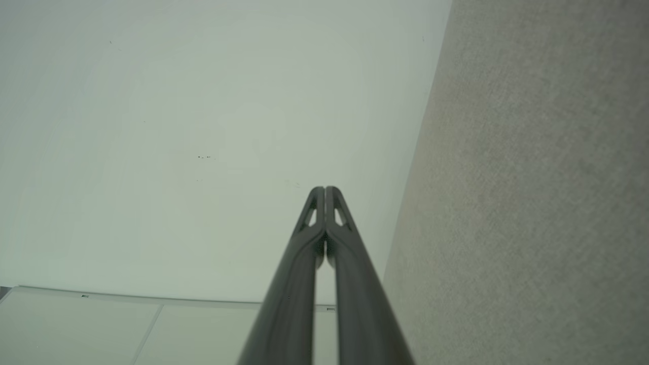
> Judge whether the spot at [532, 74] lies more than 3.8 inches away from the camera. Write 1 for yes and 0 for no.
1
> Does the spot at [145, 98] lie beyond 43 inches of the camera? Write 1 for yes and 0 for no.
0
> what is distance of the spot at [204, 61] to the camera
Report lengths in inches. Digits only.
21.2
